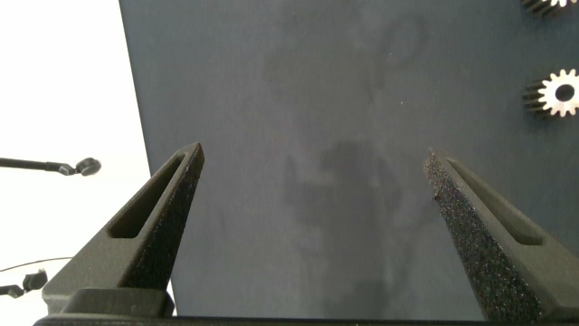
The distance from the camera to pixel <398, 124> is 31.9 cm.
Looking through the camera, pixel <104, 230> is about 7.7 cm away.
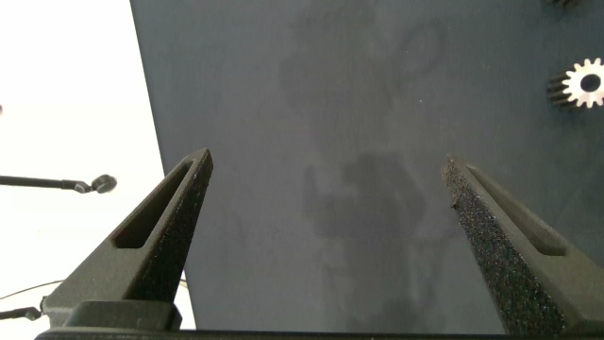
The distance from the camera to pixel <258, 181> is 36.5 cm.
Looking through the camera, pixel <530, 292> is about 7.5 cm away.
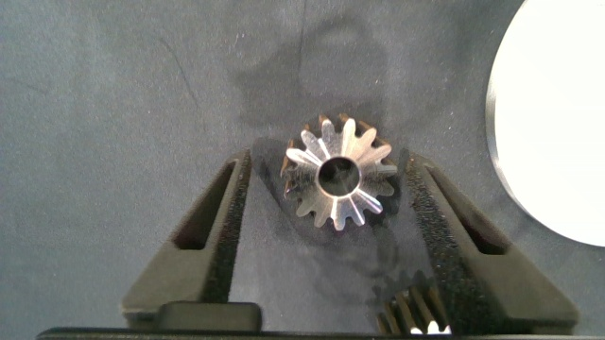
The distance from the camera to pixel <84, 90> is 12.7 cm.
Looking through the camera, pixel <54, 54> is about 12.3 cm away.
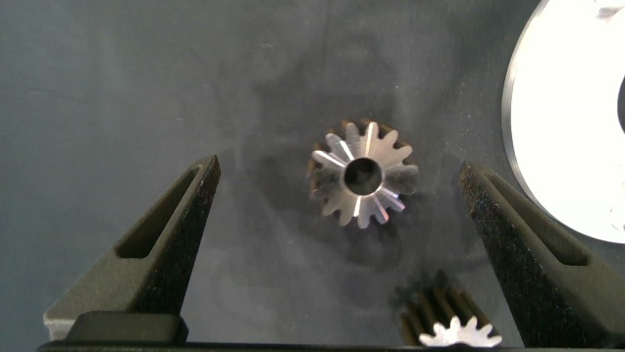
The distance from the camera to pixel <390, 15> is 13.0 cm.
Looking through the camera, pixel <128, 241> is about 8.1 cm away.
